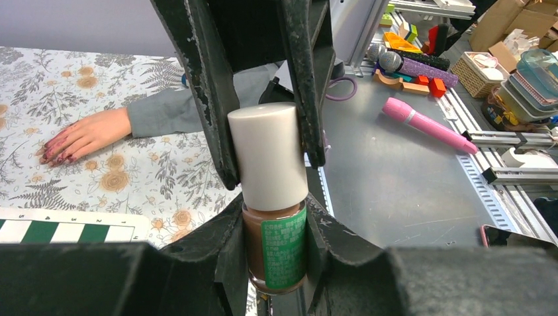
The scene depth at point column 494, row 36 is 100.7 in.
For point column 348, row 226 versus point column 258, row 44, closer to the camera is point column 258, row 44.
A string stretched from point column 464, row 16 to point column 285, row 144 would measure 53.6 in.
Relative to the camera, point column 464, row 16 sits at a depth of 43.4 in.
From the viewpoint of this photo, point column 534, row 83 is 75.6 in away.
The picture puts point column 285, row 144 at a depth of 3.4 in.
